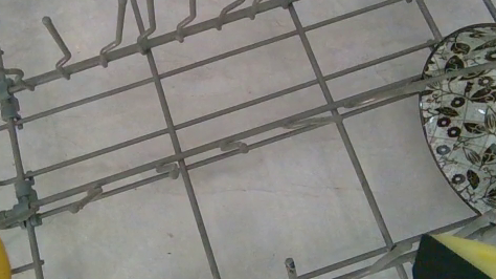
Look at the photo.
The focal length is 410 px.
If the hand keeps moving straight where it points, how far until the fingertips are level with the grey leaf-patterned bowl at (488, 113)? 16.3 cm more.
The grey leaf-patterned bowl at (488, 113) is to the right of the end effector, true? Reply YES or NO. YES
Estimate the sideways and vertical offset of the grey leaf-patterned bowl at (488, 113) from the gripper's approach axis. You'd move 17.8 cm to the right and 4.8 cm down.
